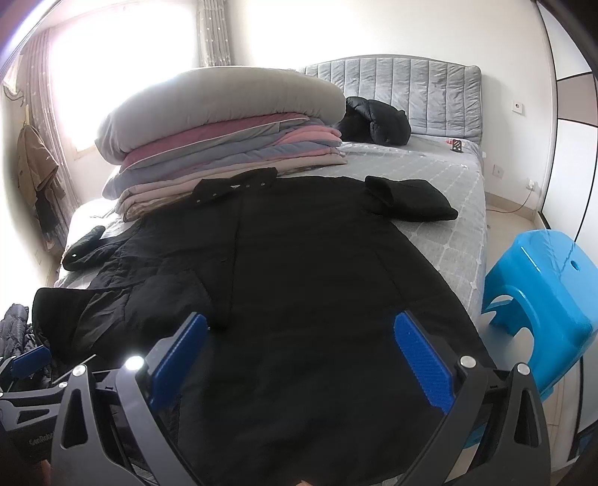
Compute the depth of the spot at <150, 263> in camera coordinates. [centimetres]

approx. 39.2 cm

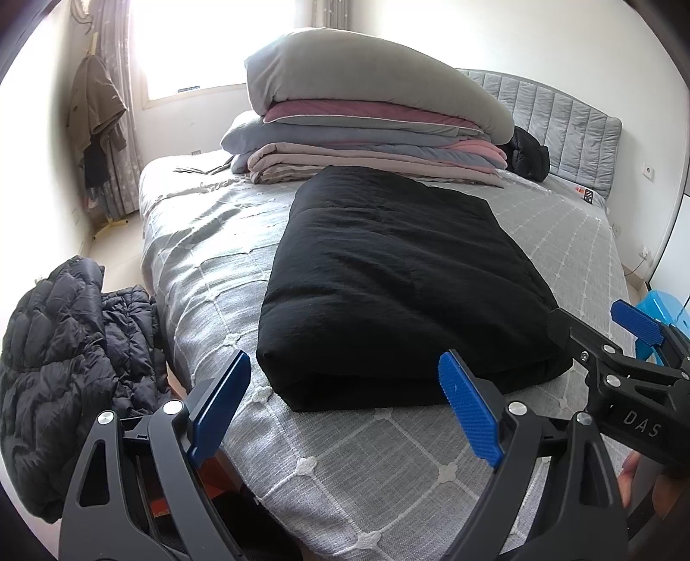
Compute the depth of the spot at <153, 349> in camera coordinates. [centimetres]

approx. 26.7 cm

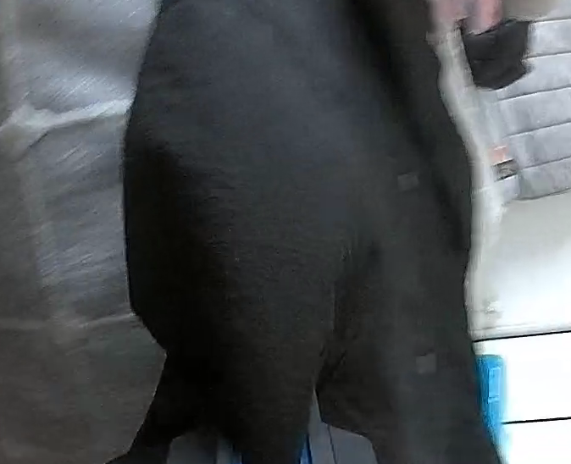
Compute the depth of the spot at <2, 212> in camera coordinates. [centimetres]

approx. 16.3 cm

